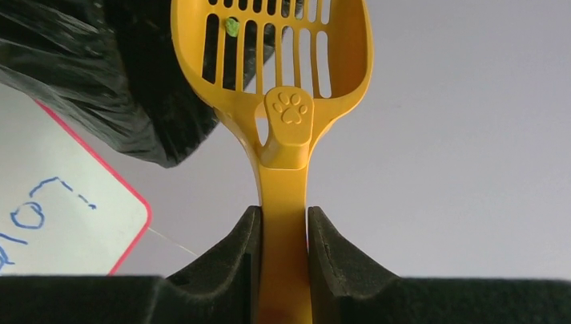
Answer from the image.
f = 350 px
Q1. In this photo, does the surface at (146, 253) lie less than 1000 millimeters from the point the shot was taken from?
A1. yes

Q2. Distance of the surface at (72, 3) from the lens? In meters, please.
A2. 0.081 meters.

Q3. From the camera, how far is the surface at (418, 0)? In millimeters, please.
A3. The surface at (418, 0) sits about 335 millimeters away.

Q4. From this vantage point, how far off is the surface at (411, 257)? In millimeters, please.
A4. The surface at (411, 257) sits about 482 millimeters away.

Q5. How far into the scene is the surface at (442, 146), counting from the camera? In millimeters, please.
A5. I'd say 415 millimeters.

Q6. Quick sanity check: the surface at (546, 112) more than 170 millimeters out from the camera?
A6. yes

